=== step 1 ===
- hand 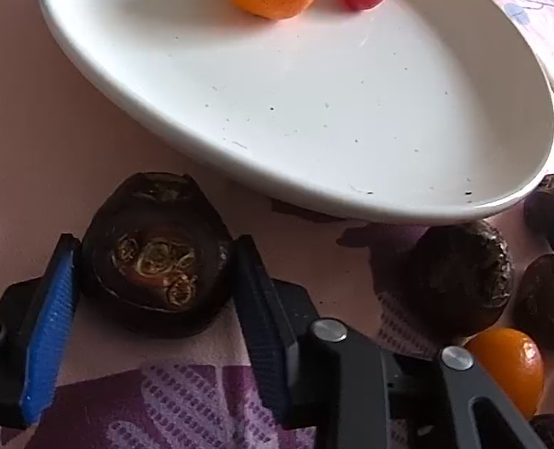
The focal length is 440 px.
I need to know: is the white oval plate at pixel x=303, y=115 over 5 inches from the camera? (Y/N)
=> Y
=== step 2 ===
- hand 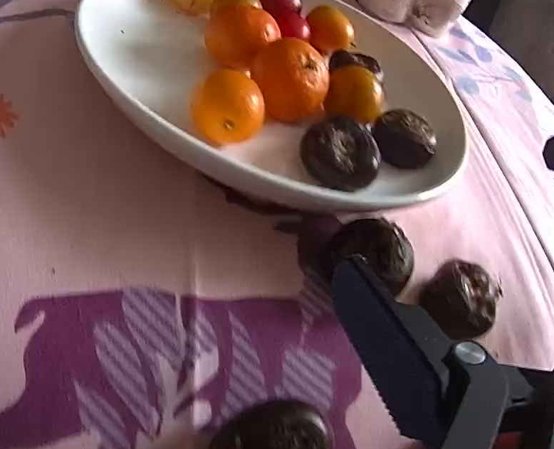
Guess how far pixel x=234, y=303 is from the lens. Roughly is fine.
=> 7 inches
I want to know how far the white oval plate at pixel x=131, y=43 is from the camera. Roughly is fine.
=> 9 inches
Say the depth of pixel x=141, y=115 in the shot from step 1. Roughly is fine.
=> 4 inches
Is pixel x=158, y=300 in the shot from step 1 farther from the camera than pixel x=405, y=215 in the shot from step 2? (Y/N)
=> N
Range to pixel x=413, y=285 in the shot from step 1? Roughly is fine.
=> 6 inches
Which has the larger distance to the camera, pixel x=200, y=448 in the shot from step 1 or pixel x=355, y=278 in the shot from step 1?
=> pixel x=355, y=278 in the shot from step 1
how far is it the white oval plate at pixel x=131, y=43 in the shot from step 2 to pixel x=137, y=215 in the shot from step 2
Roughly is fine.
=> 5 inches
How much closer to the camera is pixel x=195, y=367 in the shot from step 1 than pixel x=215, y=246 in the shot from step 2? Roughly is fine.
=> 3 inches
